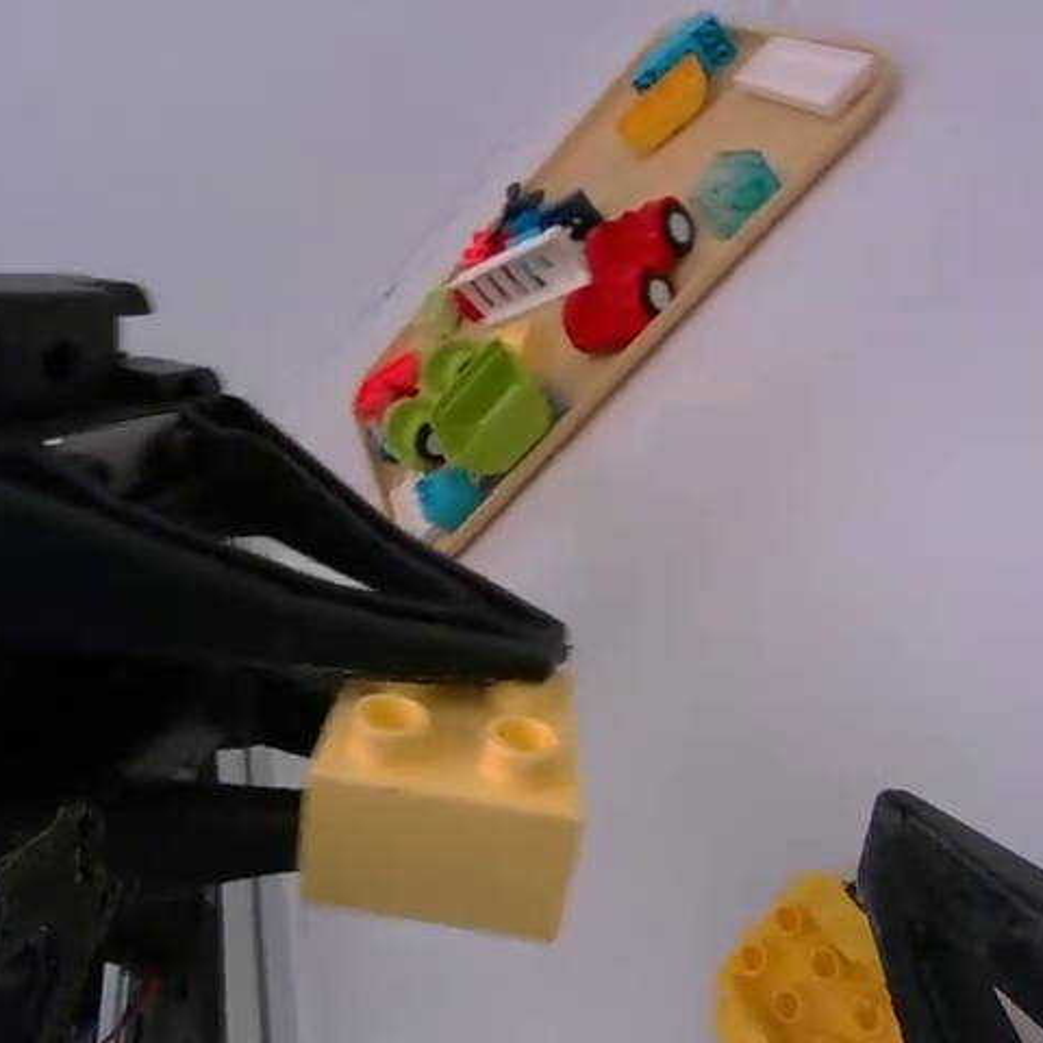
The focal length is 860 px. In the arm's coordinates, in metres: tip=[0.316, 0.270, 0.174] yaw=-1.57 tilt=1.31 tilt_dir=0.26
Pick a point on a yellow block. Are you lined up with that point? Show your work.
Yellow block: at (442, 835)
Going straight down, the gripper lands at: (489, 847)
Gap right in the picture ~ -0.005 m
Gap up in the picture ~ 0.002 m
Picture right, in the arm's axes = (cos(yaw), sin(yaw)) = (cos(-1.57), sin(-1.57)) = (0.001, -1.000)
Picture up, in the arm's axes = (-sin(yaw), cos(yaw)) = (1.000, 0.001)
Move = gap right * picture right + gap up * picture up = -0.005 * (0.001, -1.000) + 0.002 * (1.000, 0.001) = (0.002, 0.005) m
Goal = tip + move = (0.316, 0.270) + (0.002, 0.005) = (0.318, 0.275) m
Distance to move = sqrt(0.002**2 + 0.005**2) = 0.005 m
Lined up (within 0.02 m)? 0.005 < 0.02, so yes
